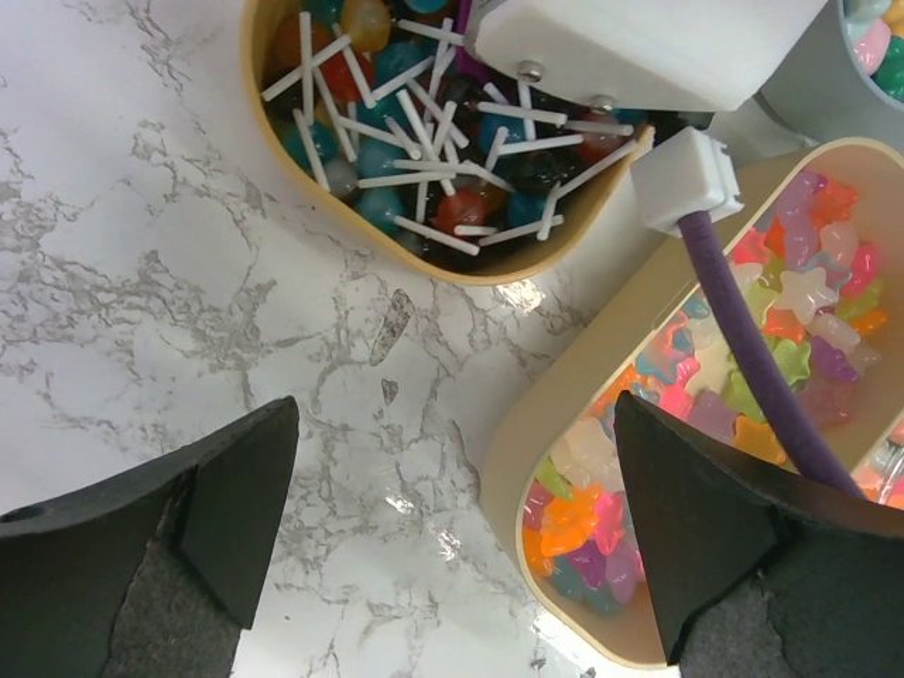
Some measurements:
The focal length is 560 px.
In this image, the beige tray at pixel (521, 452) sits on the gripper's right.
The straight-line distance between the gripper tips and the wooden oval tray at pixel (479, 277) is 1.5 inches.
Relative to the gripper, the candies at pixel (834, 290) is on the right.
